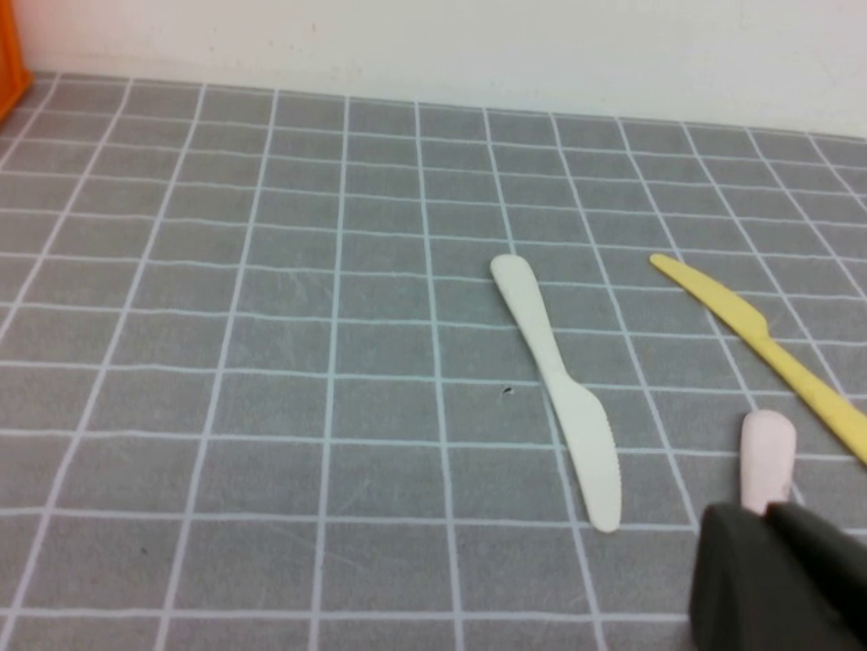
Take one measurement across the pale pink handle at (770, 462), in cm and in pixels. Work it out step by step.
Real size ≈ 2.3 cm
Opposite edges: (740, 462), (794, 462)
Size in the image = 794 − 740 = 54 px
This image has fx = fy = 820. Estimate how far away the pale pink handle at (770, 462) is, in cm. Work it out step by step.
Distance = focal length × real size ÷ size in the image = 820 × 2.3 ÷ 54 = 34.9 cm
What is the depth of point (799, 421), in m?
0.39
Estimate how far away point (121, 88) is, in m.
0.56
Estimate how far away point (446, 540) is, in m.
0.32
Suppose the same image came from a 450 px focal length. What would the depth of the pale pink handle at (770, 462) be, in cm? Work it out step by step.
Distance = focal length × real size ÷ size in the image = 450 × 2.3 ÷ 54 = 19.2 cm
